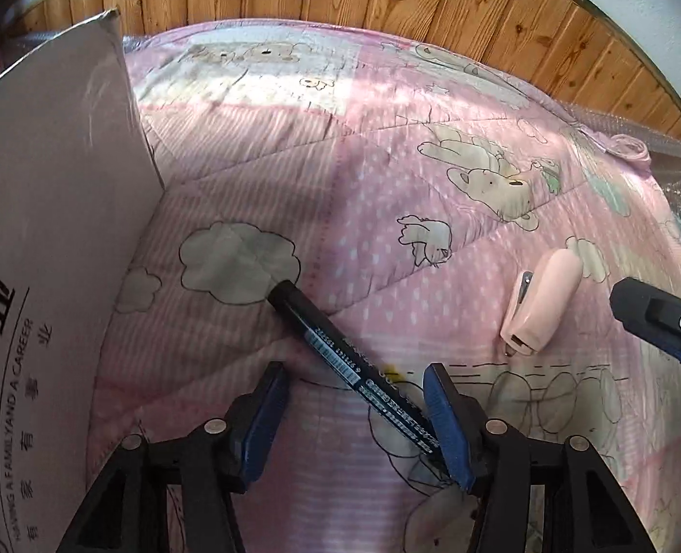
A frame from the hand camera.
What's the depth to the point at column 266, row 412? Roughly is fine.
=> 0.09 m.
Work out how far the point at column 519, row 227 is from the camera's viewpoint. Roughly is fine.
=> 0.19 m.
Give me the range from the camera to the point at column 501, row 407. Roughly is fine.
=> 0.12 m.
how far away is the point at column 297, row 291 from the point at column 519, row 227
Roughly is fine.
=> 0.16 m.
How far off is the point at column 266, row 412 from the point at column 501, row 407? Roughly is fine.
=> 0.11 m.
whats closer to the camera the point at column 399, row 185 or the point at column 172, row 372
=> The point at column 172, row 372.
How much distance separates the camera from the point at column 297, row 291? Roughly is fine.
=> 0.13 m.
